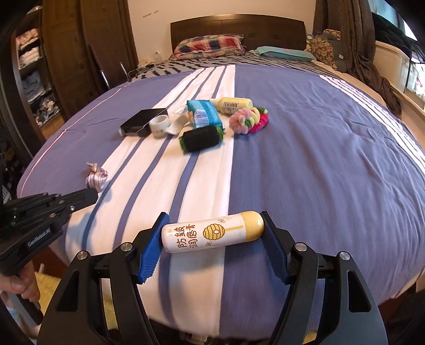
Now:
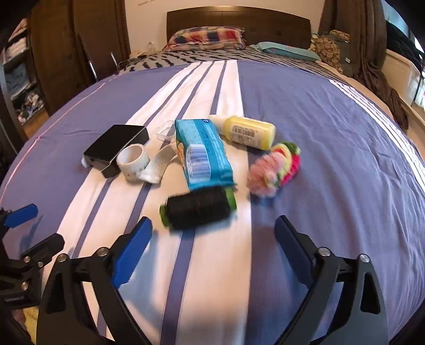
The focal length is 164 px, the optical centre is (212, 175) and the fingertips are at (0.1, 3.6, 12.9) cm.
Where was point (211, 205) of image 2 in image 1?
[207, 133]
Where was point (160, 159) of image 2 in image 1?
[177, 124]
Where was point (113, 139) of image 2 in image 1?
[142, 117]
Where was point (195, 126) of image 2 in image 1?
[199, 102]
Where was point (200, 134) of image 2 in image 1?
[203, 105]
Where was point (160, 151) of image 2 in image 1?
[177, 119]
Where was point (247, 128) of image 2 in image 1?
[232, 102]
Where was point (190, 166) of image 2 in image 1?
[196, 119]
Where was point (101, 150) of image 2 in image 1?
[135, 122]
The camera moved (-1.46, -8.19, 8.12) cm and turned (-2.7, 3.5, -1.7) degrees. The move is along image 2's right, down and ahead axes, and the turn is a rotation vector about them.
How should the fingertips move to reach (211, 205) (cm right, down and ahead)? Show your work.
Same point in image 1: (207, 133)
Lens distortion: small
Without the rotation = (207, 133) rotated by (2.7, -3.5, 1.7) degrees = (198, 124)
Parallax in y = 124 - 205 = -81 px
Pixels from centre = 124 - 175 = -51 px
Depth = (focal length * move down - pixels from centre * move ahead) / parallax = (164 * (-8.19) - (-51) * 8.12) / (-81) = (-1343.16 - (-414.12)) / (-81) = -929.04 / (-81) = 11.5 cm
Right of the camera = (x - centre x) * depth / focal length = (211 - 212) * 11.5 / 164 = -0.1 cm
Down from the camera = (y - centre y) * depth / focal length = (205 - 175) * 11.5 / 164 = 2.1 cm
Offset = (right, down, depth) - fingertips = (-0.1, 2.1, 11.5) - (0.1, 3.6, 12.9) = (-0.2, -1.5, -1.4) cm
Between the fingers? no
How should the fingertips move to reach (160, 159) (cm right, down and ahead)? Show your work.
Same point in image 1: (177, 124)
Lens distortion: too large to triangulate
Estimated depth ≈ 16.7 cm
Right of the camera ≈ -5.5 cm
Down from the camera ≈ -1.6 cm
Offset = (right, down, depth) - fingertips = (-5.5, -1.6, 16.7) - (0.1, 3.6, 12.9) = (-5.6, -5.2, 3.8) cm
Between the fingers? no
